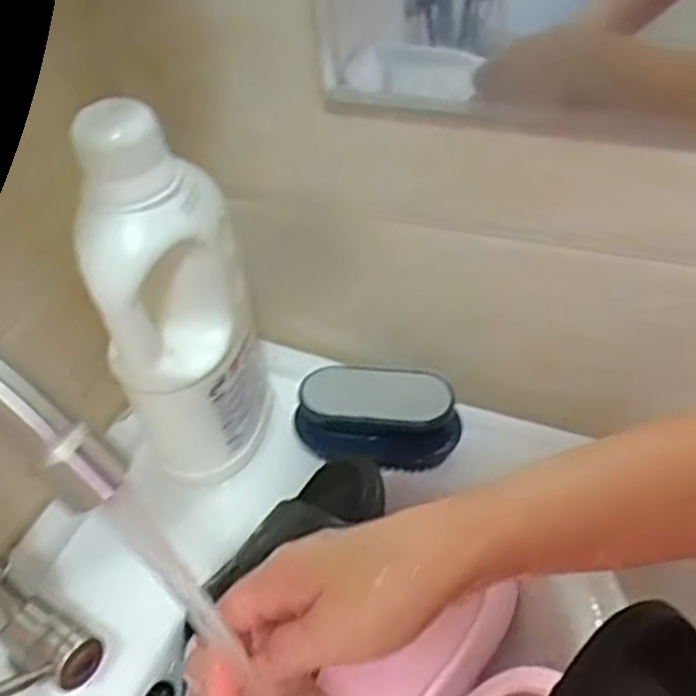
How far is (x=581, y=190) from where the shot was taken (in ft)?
1.307

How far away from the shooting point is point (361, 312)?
0.519 meters

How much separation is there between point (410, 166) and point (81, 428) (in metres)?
0.272

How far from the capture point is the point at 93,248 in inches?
14.52

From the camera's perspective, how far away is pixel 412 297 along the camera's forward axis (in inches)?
19.45

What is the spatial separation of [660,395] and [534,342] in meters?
0.090

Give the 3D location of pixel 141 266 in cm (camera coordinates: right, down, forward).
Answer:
(-10.6, -4.2, 38.0)

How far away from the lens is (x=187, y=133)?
0.459 m

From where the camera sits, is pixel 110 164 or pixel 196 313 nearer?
pixel 110 164

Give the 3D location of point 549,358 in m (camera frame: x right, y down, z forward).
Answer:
(0.135, 0.007, 0.497)

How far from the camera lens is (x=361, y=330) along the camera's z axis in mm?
533

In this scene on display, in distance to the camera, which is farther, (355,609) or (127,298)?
(127,298)

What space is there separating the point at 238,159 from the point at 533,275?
19.6 cm

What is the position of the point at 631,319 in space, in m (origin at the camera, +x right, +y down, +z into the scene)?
(0.175, -0.017, 0.455)

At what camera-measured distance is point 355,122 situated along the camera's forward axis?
0.415 metres

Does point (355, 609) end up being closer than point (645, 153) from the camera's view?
Yes

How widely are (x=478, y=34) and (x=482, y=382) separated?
85.9 cm

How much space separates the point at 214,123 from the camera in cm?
44.7

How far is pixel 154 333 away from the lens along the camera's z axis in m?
0.401

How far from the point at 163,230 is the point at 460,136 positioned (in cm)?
16.5

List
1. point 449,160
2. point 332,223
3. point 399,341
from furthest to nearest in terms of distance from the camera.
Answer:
point 399,341 > point 332,223 > point 449,160

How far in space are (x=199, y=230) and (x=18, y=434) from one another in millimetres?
208

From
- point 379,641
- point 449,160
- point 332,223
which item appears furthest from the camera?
point 332,223
